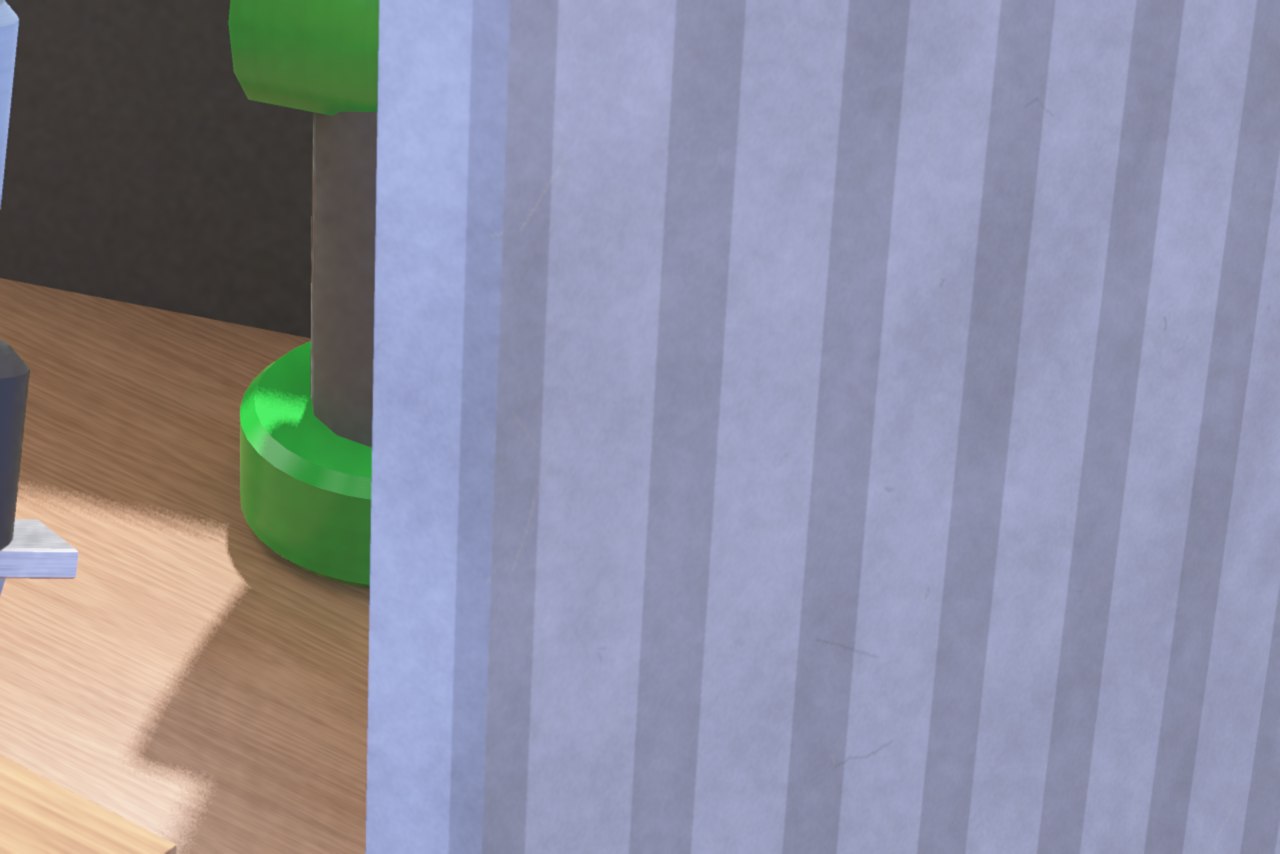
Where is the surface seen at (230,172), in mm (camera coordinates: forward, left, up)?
(1243, 119, 74)

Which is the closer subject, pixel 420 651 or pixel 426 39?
pixel 426 39

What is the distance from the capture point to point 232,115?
1.233 metres

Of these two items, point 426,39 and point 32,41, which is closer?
point 426,39

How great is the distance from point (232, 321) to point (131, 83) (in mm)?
79

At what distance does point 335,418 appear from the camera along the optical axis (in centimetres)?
114.7

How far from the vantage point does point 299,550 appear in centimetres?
114.7

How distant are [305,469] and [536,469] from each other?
23.30 inches

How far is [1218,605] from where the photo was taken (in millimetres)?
760

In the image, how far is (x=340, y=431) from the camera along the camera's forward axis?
114.8 centimetres

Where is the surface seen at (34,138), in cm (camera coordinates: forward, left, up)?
(125.8, 17.9, 8.5)

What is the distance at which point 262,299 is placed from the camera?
4.139 feet

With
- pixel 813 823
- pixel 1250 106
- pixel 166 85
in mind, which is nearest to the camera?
pixel 813 823

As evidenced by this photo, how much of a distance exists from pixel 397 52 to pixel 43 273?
773 mm

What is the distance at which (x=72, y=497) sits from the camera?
1182 mm

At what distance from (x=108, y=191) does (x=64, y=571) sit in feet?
1.478

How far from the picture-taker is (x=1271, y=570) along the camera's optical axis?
775 mm

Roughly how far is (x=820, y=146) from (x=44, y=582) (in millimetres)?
597

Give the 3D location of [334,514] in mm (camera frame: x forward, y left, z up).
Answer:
(1135, 81, -23)

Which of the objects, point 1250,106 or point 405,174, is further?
point 1250,106

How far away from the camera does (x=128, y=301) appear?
4.187 feet

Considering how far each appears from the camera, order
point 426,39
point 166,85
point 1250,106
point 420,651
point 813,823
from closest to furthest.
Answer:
point 426,39, point 420,651, point 813,823, point 1250,106, point 166,85

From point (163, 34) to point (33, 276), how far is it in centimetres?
9.8
